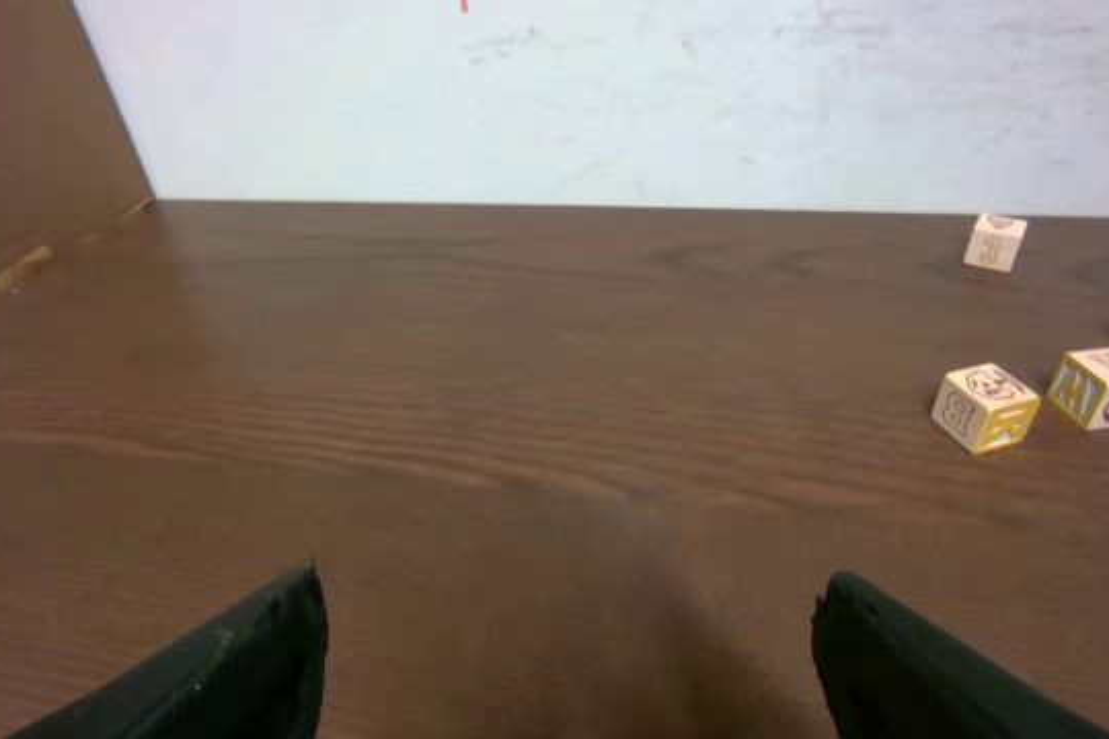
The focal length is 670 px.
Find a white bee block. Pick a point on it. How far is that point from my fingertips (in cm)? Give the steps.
Where the fingertips would meet: at (564, 606), depth ≈ 9.5 cm
White bee block: at (999, 232), depth ≈ 45.6 cm
Ahead = object depth - fingertip depth = 45.6 - 9.5 = 36.1 cm
Right of the fingertips ≈ 29.5 cm
Down from the fingertips ≈ -12.8 cm
Straight-line distance = √(ahead² + right² + down²) = √(36.1² + 29.5² + (-12.8)²) = 48.3 cm
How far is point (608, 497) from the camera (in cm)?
31.4
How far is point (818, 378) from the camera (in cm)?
38.0
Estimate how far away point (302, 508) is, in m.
0.318
